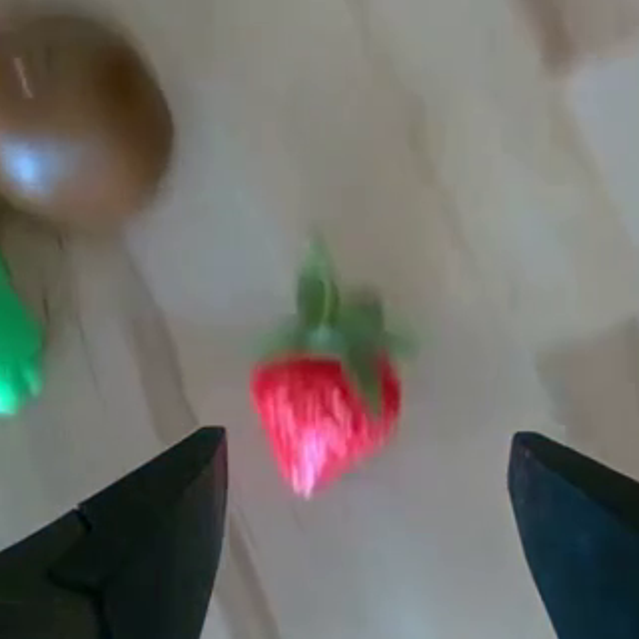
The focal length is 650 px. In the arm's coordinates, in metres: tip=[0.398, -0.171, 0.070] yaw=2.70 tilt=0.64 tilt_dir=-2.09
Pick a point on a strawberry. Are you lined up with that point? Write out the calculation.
Strawberry: at (324, 402)
Going straight down, the gripper lands at: (346, 496)
Error right in the image: about -0.008 m
Error up in the image: about 0.016 m
Image right, in the arm's axes = (cos(yaw), sin(yaw)) = (cos(2.70), sin(2.70)) = (-0.904, 0.427)
Image up, in the arm's axes = (-sin(yaw), cos(yaw)) = (-0.427, -0.904)
Move = error right * image right + error up * image up = -0.008 * (-0.904, 0.427) + 0.016 * (-0.427, -0.904) = (0.000, -0.018) m
New position = tip + move = (0.398, -0.171) + (0.000, -0.018) = (0.398, -0.189) m
Distance to move = sqrt(0.000^2 + (-0.018)^2) = 0.018 m
Lined up (within 0.02 m)? 0.018 < 0.02, so yes
